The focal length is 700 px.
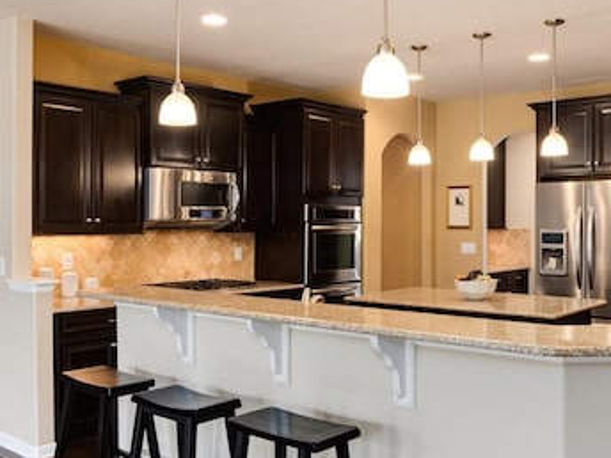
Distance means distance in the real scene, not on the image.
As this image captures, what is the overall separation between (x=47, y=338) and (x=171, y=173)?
1.58 metres

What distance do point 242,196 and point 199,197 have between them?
45 centimetres

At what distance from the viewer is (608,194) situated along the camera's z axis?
18.5ft

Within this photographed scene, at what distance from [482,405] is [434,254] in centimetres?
549

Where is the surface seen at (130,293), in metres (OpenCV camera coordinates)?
(-0.87, 0.32, 3.55)

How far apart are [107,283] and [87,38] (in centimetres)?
180

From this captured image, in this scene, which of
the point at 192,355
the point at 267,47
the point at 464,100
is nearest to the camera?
the point at 192,355

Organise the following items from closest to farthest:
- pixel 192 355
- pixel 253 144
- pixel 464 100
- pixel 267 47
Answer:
pixel 192 355 < pixel 267 47 < pixel 253 144 < pixel 464 100

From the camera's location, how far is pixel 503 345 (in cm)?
196

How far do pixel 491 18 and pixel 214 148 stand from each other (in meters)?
2.42

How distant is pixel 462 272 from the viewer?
754cm

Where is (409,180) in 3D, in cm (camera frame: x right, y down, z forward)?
(118, -55, 790)

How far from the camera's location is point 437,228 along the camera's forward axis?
762 centimetres

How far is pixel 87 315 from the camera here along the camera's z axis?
4662 mm

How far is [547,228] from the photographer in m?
6.01

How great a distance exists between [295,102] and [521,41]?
2001 millimetres

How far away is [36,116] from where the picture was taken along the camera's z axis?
4.66 meters

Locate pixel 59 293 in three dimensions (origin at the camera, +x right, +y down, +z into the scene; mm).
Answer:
(-1732, 458, 5057)

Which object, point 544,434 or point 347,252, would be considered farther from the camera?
point 347,252

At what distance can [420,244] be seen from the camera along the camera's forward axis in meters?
7.70

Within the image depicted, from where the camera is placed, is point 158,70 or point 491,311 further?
point 158,70

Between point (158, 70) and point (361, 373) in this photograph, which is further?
point (158, 70)

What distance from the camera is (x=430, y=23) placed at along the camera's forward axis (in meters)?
4.53
